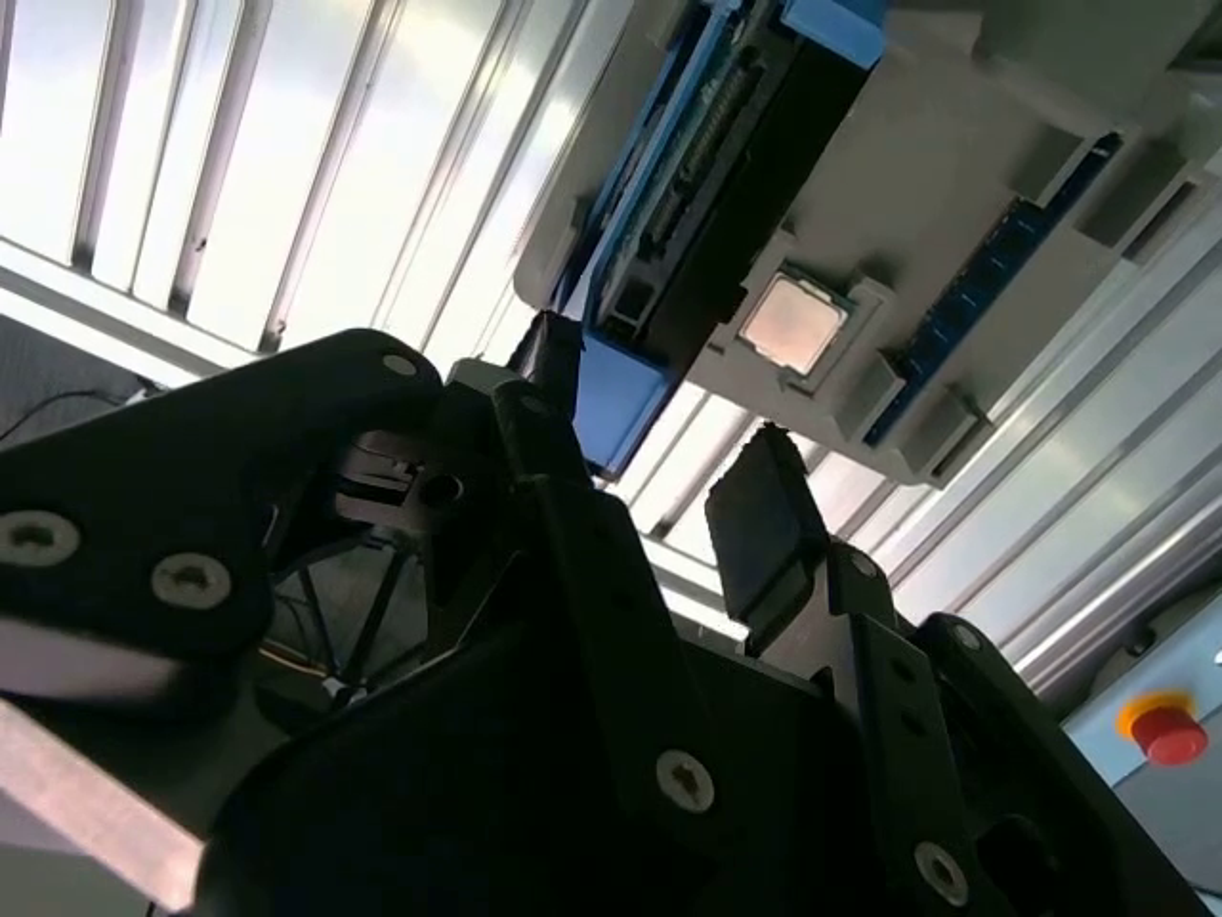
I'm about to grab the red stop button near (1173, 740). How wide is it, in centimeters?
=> 2.9cm
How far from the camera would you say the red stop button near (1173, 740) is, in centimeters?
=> 36.3cm
